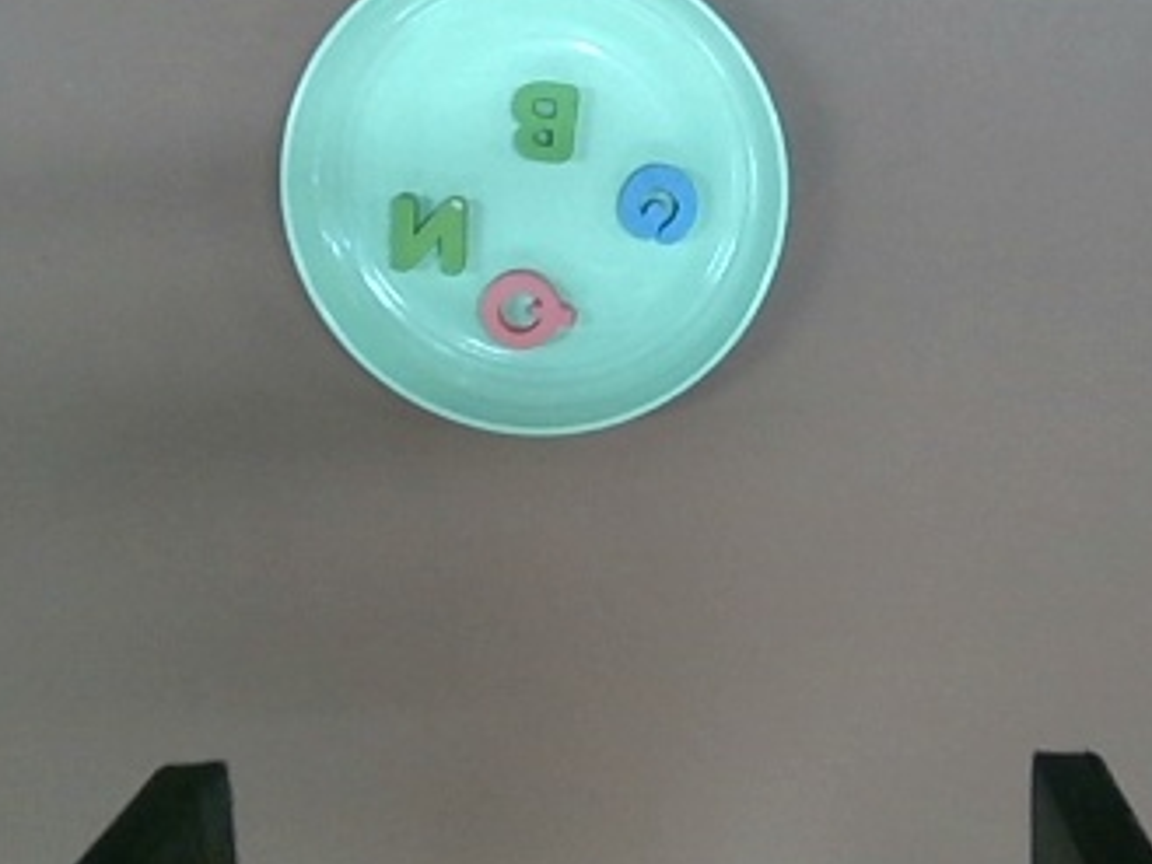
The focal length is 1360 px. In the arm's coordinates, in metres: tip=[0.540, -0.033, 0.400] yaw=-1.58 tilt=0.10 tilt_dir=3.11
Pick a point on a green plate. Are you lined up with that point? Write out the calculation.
Green plate: pixel (530, 162)
Where the gripper would land: (686, 230)
Gap right in the image ≈ -0.062 m
Gap up in the image ≈ 0.028 m
Image right, in the arm's axes = (cos(yaw), sin(yaw)) = (cos(-1.58), sin(-1.58)) = (-0.009, -1.000)
Image up, in the arm's axes = (-sin(yaw), cos(yaw)) = (1.000, -0.009)
Move = gap right × image right + gap up × image up = -0.062 × (-0.009, -1.000) + 0.028 × (1.000, -0.009) = (0.029, 0.062) m
Goal = tip + move = (0.540, -0.033) + (0.029, 0.062) = (0.569, 0.029) m
Distance to move = √(0.029² + 0.062²) = 0.068 m
Lined up (within 0.02 m)? 0.068 ≥ 0.02, so no
